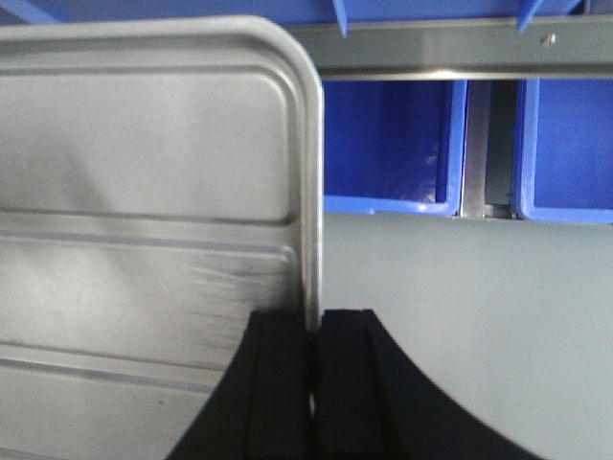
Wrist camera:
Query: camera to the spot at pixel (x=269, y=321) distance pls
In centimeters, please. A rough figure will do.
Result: Its depth is about 11 centimeters.
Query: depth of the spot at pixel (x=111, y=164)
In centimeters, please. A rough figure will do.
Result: 12 centimeters or so.
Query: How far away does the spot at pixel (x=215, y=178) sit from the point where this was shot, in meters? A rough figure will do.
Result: 0.12 meters or so.
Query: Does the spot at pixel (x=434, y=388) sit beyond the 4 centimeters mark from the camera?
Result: Yes.
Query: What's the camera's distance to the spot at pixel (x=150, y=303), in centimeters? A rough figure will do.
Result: Depth: 13 centimeters.
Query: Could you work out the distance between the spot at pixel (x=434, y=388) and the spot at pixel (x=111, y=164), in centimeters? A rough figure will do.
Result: Approximately 9 centimeters.
